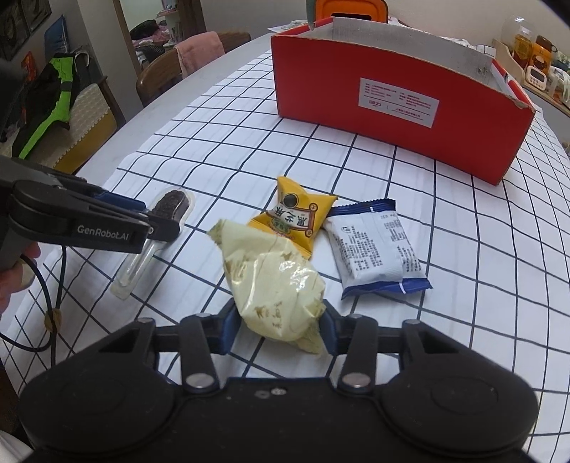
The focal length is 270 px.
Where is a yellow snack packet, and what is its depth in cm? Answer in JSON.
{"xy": [292, 217], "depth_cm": 19.3}
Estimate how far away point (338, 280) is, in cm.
18.4
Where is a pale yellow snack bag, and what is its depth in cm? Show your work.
Position in the image: (274, 278)
Edge pixels: (234, 300), (314, 269)
Span in the image = √((314 − 234)² + (300 − 269)²) = 86 px
Physical span ≈ 4.0 cm
Distance from the camera = focal length × physical span / span in the image = 270 × 4.0 / 86 = 12.6 cm
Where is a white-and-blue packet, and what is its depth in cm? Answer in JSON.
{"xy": [374, 245], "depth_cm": 17.8}
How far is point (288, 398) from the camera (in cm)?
5.2
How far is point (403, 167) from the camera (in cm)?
24.4
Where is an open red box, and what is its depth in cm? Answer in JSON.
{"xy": [398, 93], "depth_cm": 20.9}
